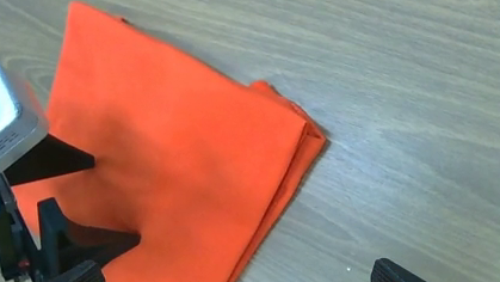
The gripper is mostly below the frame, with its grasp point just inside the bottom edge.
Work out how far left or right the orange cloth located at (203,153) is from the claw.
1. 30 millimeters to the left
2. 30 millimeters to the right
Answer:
1
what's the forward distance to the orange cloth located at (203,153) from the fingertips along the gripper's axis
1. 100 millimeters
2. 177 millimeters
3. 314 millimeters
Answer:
2
